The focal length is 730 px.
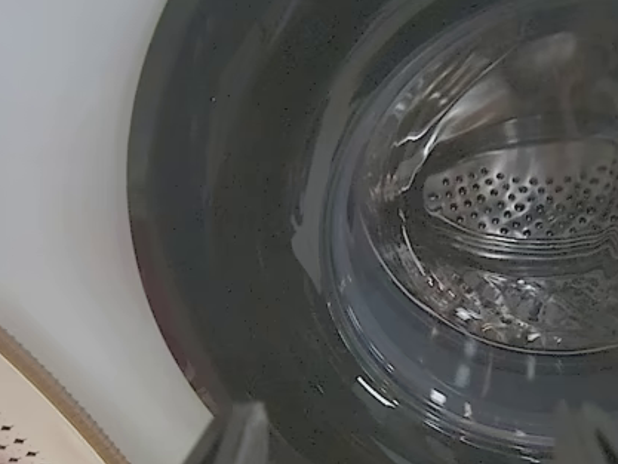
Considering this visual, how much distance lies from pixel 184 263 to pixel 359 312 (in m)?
0.111

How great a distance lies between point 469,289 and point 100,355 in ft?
0.864

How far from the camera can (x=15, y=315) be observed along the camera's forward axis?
532 mm

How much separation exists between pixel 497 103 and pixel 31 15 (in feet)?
0.799

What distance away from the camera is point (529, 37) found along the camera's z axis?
0.369 m

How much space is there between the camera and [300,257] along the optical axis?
442 millimetres

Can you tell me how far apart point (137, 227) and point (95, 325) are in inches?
4.80

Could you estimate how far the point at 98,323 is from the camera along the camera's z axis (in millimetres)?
517

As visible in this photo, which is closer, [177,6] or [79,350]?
[177,6]

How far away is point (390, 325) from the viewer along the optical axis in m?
0.472

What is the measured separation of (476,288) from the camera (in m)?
0.467

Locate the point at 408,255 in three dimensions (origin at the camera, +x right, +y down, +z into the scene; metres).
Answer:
(0.061, 0.015, 0.457)

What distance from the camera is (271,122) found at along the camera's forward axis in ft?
1.300

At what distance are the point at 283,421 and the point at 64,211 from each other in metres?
0.187

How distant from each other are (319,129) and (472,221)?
11.0cm

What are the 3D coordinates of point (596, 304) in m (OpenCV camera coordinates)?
(0.186, 0.045, 0.457)

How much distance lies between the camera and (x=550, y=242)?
0.443m

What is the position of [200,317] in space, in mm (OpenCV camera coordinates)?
(-65, 53, 451)

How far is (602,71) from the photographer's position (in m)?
0.370
